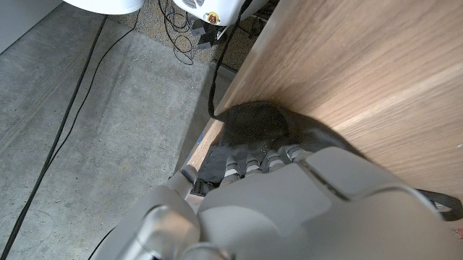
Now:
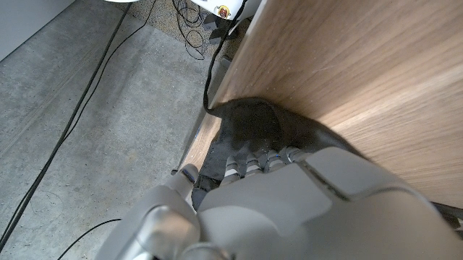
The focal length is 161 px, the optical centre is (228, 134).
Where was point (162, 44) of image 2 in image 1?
[150, 50]
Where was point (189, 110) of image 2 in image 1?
[181, 115]
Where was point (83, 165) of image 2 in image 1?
[73, 178]
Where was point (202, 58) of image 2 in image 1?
[192, 62]
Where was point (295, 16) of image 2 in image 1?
[301, 37]
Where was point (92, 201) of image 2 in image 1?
[86, 216]
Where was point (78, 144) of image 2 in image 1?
[67, 158]
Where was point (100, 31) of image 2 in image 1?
[85, 39]
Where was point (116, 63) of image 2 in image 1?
[103, 72]
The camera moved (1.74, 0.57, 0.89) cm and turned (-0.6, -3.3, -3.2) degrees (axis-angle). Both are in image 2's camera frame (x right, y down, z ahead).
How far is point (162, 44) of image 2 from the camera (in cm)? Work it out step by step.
In image 1: (150, 50)
Lens distortion: small, but non-square pixels can throw off triangulation
Estimated depth ≈ 102.8 cm
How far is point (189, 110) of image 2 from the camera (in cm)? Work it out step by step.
In image 1: (181, 115)
Lens distortion: small
With the camera's turn undone = (181, 115) rotated by (0.6, 3.3, 3.2) degrees = (192, 111)
Disparity in x = 192 - 189 = 3 px, too small to triangulate
Estimated depth ≈ 94.6 cm
